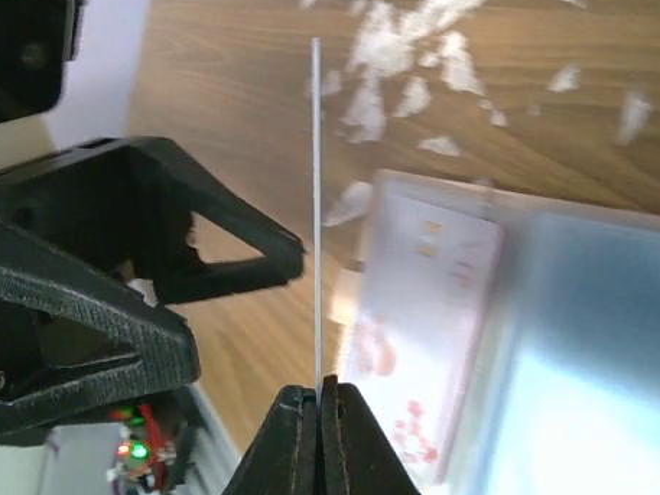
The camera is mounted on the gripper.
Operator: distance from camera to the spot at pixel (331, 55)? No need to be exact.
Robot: The depth is 0.27 meters.
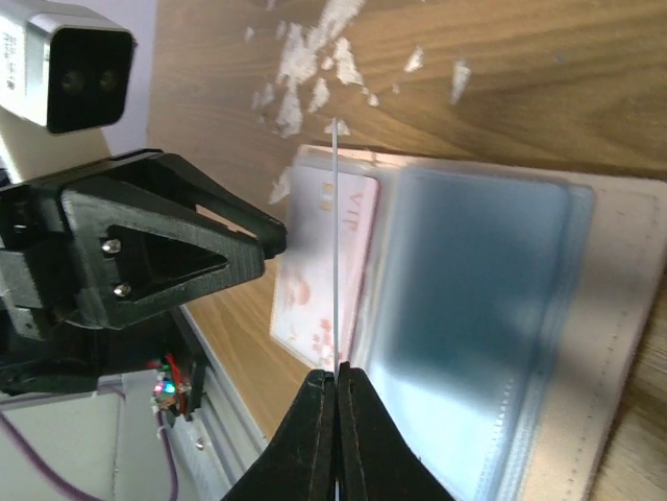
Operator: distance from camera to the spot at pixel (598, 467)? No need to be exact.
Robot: The depth is 0.10 meters.
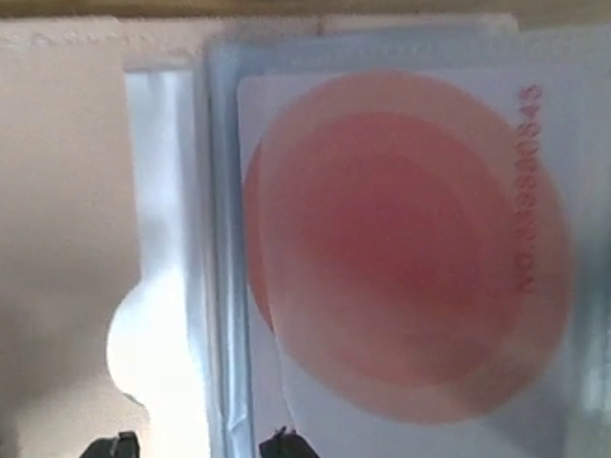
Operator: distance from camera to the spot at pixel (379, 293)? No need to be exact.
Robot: The depth is 0.11 meters.
